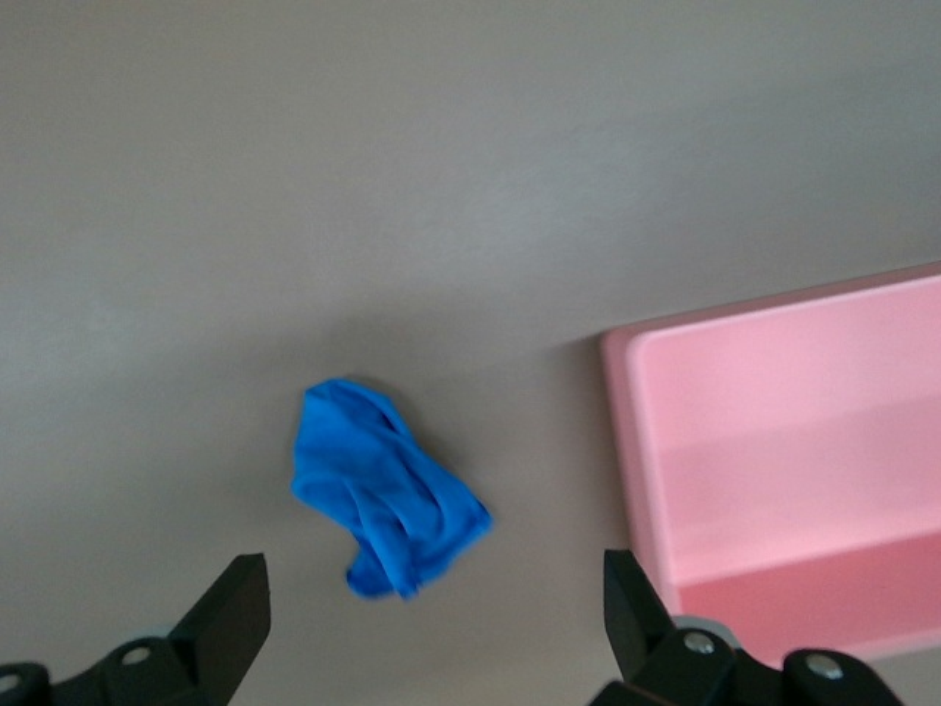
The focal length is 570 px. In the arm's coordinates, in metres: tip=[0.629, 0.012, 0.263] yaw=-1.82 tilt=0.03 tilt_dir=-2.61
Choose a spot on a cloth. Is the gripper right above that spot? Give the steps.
Cloth: pixel (363, 471)
Spot straight below the gripper: (449, 386)
Error right in the image ≈ -0.062 m
Error up in the image ≈ -0.057 m
Image right, in the arm's axes = (cos(yaw), sin(yaw)) = (cos(-1.82), sin(-1.82)) = (-0.247, -0.969)
Image up, in the arm's axes = (-sin(yaw), cos(yaw)) = (0.969, -0.247)
Move = error right × image right + error up × image up = -0.062 × (-0.247, -0.969) + (-0.057) × (0.969, -0.247) = (-0.040, 0.074) m
Goal = tip + move = (0.629, 0.012) + (-0.040, 0.074) = (0.589, 0.086) m
Length of the move = √((-0.040)² + 0.074²) = 0.084 m
Lined up (within 0.02 m)? 0.084 ≥ 0.02, so no
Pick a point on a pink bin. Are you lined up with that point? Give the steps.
Pink bin: pixel (780, 418)
Spot straight below the gripper: (449, 386)
Error right in the image ≈ 0.256 m
Error up in the image ≈ -0.029 m
Image right, in the arm's axes = (cos(yaw), sin(yaw)) = (cos(-1.82), sin(-1.82)) = (-0.247, -0.969)
Image up, in the arm's axes = (-sin(yaw), cos(yaw)) = (0.969, -0.247)
Move = error right × image right + error up × image up = 0.256 × (-0.247, -0.969) + (-0.029) × (0.969, -0.247) = (-0.091, -0.241) m
Goal = tip + move = (0.629, 0.012) + (-0.091, -0.241) = (0.538, -0.229) m
Length of the move = √((-0.091)² + (-0.241)²) = 0.258 m
Lined up (within 0.02 m)? 0.258 ≥ 0.02, so no
